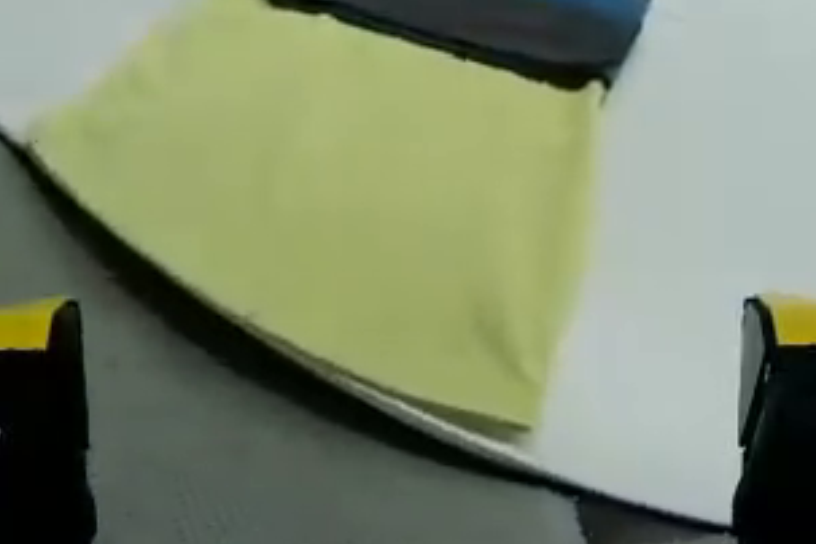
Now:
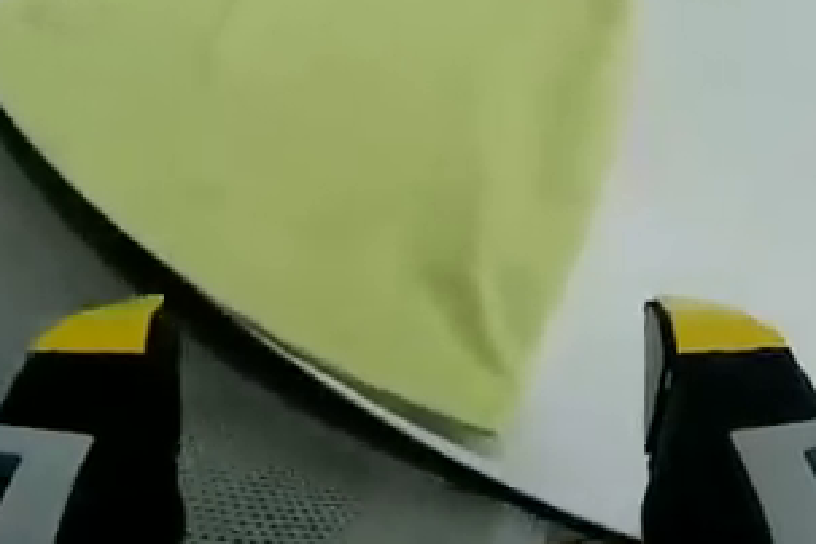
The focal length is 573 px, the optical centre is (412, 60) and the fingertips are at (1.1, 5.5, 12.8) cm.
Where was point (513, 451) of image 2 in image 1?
[541, 440]
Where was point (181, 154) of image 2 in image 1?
[256, 246]
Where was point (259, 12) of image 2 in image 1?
[311, 137]
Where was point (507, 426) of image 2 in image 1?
[537, 422]
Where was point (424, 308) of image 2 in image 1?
[468, 345]
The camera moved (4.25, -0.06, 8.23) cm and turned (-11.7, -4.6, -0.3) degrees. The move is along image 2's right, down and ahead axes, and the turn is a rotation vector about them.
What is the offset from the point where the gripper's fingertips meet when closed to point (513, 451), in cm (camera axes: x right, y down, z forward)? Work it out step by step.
Same point in image 1: (541, 440)
Lens distortion: too large to triangulate
Depth by eye ~ 15.0 cm
Right of the camera ~ 3.2 cm
Down from the camera ~ 12.5 cm
From the fingertips = (right, down, depth) - fingertips = (3.2, 12.5, 15.0) - (1.1, 5.5, 12.8) = (2.1, 7.0, 2.2) cm
Between the fingers? no
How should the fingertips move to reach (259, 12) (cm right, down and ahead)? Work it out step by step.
Same point in image 1: (311, 137)
Lens distortion: small
Corrected for the turn = (311, 137) rotated by (11.7, 4.6, 0.3) degrees = (358, 19)
Disparity in x = 358 - 259 = 99 px
Pixels from centre = 358 - 412 = -54 px
Depth = (focal length * move right - pixels from centre * move ahead) / disparity = (573 * 4.25 - (-54) * 8.23) / 99 = (2435.25 - (-444.42)) / 99 = 2879.67 / 99 = 29.1 cm
Right of the camera ~ -8.0 cm
Down from the camera ~ -2.5 cm
From the fingertips = (right, down, depth) - fingertips = (-8.0, -2.5, 29.1) - (1.1, 5.5, 12.8) = (-9.1, -8.0, 16.3) cm
Between the fingers? no
